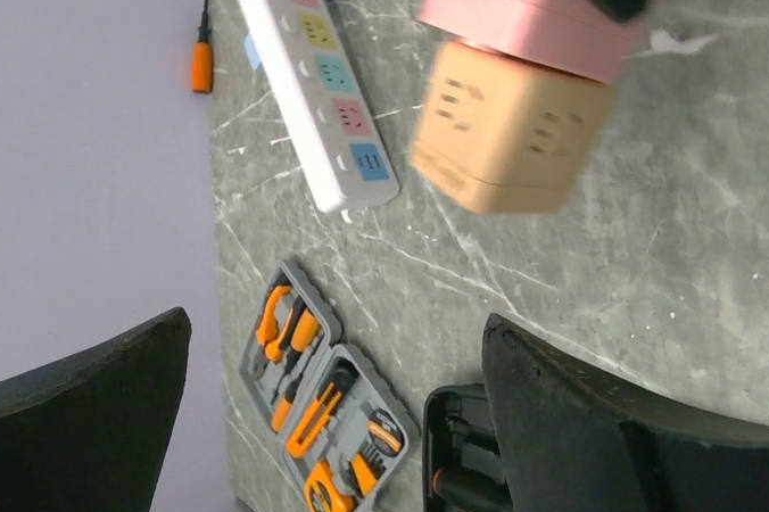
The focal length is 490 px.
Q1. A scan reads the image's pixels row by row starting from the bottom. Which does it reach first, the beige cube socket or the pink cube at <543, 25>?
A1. The beige cube socket.

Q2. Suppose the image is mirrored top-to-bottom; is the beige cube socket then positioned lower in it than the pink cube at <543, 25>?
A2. No.

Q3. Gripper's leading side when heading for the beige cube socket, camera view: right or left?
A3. Right.

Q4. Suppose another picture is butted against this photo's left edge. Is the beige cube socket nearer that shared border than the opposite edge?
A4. No.

